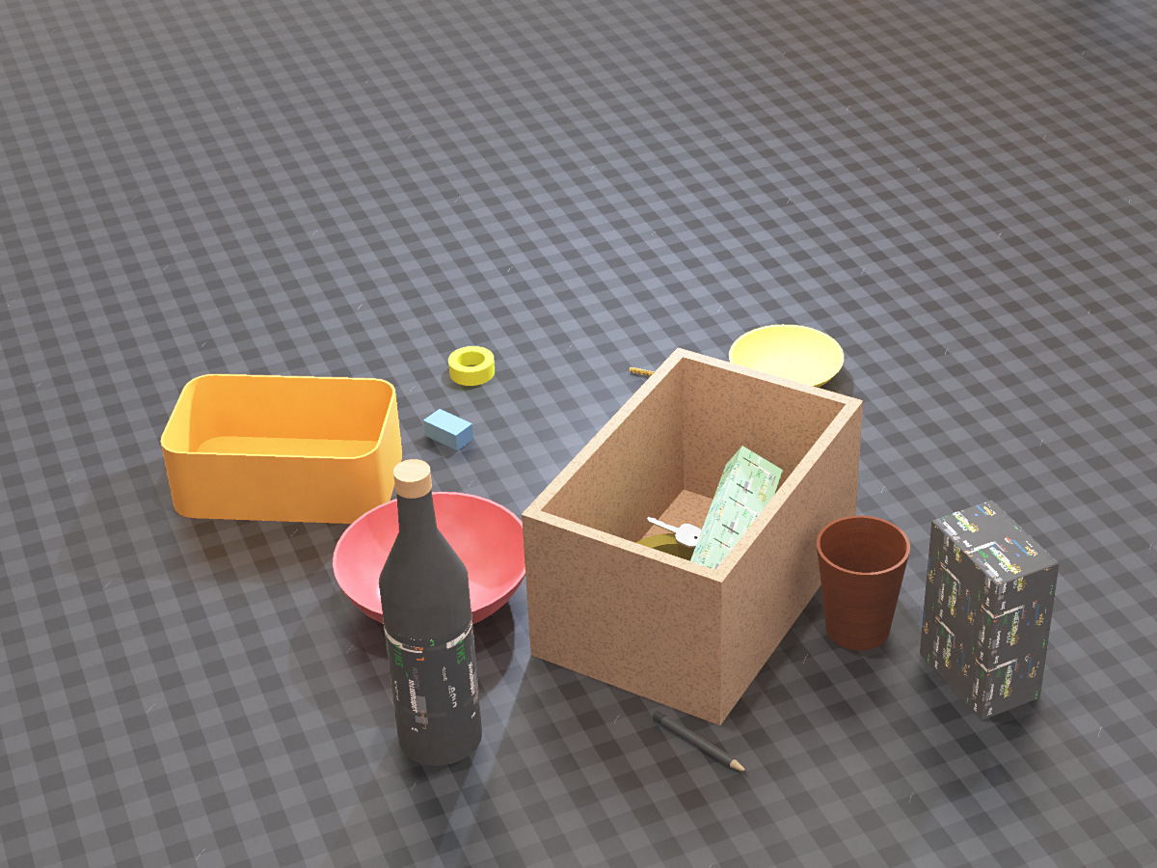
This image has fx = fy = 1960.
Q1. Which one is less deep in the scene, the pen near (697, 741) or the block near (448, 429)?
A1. The pen

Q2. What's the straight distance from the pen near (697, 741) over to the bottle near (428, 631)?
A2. Approx. 0.27 m

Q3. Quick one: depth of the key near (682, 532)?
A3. Approx. 1.90 m

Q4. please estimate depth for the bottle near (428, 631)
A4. Approx. 1.65 m

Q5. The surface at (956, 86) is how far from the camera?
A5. Approx. 2.77 m

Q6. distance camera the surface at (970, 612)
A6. Approx. 1.72 m

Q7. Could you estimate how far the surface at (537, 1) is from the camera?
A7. Approx. 3.06 m

